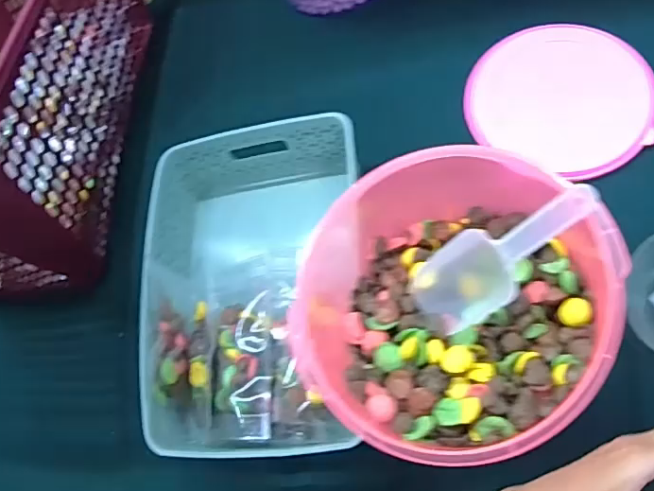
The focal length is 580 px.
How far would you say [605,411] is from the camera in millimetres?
443

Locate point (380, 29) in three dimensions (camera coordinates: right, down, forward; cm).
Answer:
(5.9, -28.4, 73.7)

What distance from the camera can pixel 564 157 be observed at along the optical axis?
0.524 meters

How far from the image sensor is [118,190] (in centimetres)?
74.3

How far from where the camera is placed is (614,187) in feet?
1.670

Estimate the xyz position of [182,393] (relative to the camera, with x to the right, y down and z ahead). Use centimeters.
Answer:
(-15.3, 14.4, 55.9)

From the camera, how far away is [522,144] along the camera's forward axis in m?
0.539

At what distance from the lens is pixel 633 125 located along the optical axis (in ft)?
1.672

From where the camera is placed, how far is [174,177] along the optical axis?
0.637 meters

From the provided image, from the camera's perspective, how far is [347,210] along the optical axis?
0.494m

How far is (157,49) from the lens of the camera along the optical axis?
83.7 cm
